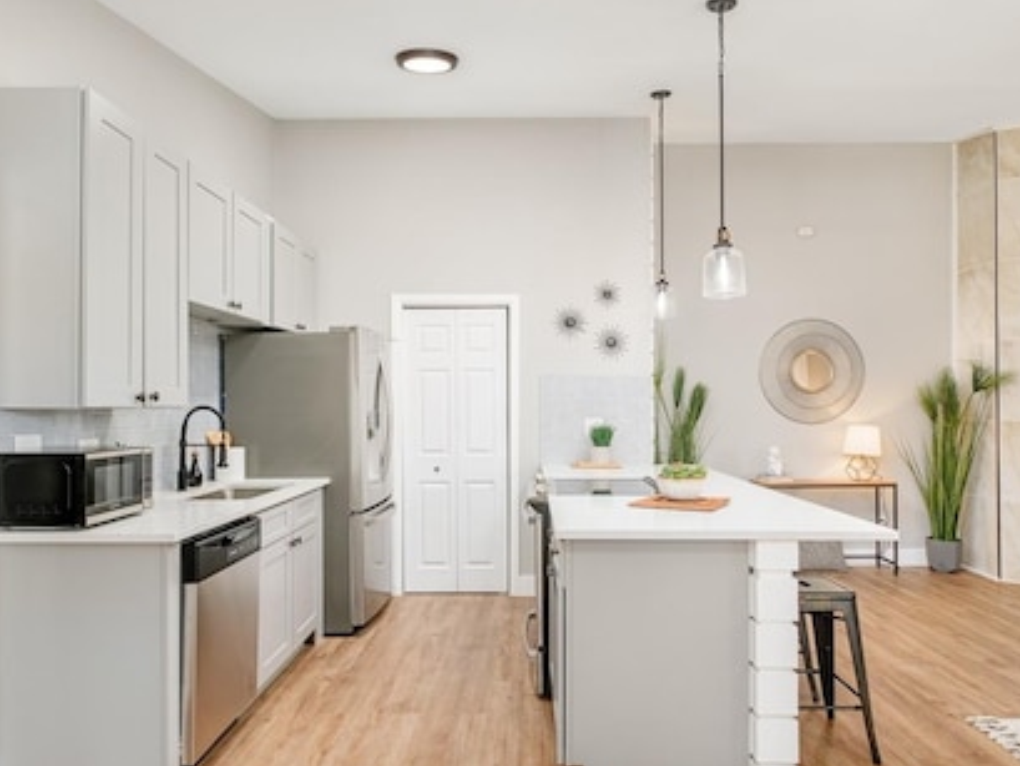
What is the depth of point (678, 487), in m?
3.072
